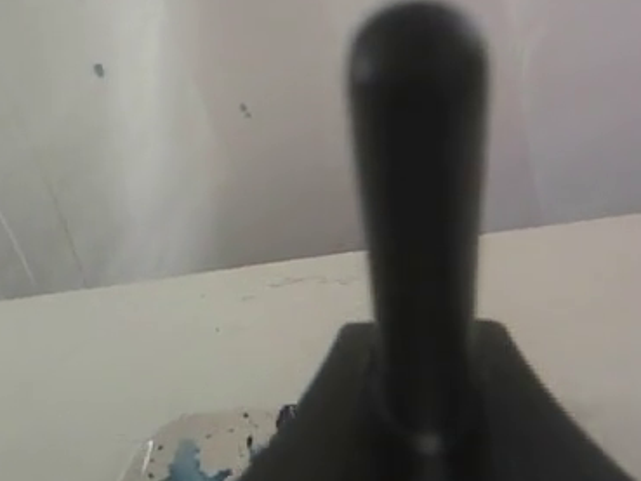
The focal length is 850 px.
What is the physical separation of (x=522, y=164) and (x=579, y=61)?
97 mm

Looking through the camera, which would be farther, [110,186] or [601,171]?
[110,186]

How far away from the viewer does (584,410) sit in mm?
462

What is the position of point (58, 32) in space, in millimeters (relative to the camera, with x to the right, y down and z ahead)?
(-201, -161, 674)

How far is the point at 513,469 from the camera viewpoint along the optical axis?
0.265 feet

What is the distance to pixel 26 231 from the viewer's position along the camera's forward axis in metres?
0.783

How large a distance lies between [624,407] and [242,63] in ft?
1.232

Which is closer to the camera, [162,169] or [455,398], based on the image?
[455,398]

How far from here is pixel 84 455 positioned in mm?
535

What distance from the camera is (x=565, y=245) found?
0.590 m

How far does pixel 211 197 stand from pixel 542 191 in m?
0.276

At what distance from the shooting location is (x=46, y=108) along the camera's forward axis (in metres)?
0.712

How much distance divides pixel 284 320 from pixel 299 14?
0.224 metres

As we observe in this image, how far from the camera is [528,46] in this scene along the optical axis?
24.39 inches

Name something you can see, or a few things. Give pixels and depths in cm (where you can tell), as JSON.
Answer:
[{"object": "brush handle", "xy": [417, 165]}, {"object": "paint-stained dish", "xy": [185, 467], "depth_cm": 47.7}]

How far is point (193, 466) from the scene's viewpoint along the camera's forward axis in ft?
1.569

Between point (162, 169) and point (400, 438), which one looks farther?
point (162, 169)

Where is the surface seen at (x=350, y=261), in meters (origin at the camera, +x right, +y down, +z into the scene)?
(0.022, 0.015, 0.641)
